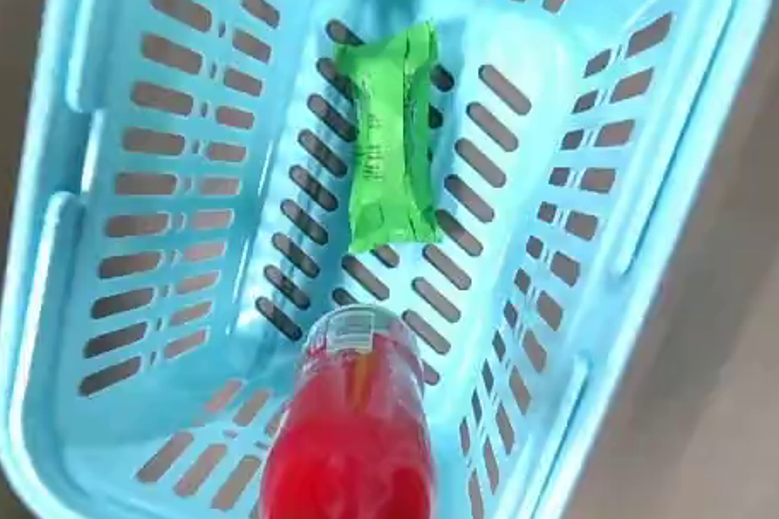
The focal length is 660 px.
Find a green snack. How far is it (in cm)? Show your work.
Pixel: (393, 210)
Endpoints: (385, 41), (401, 242)
Span in pixels = √((401 - 385)² + (242 - 41)²) = 202 px
True span ≈ 11.1 cm
Depth = focal length · true span / span in pixels = 660 · 11.1 / 202 = 36.3 cm
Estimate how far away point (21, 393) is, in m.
0.262
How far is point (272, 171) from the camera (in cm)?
41.1
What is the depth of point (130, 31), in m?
0.256
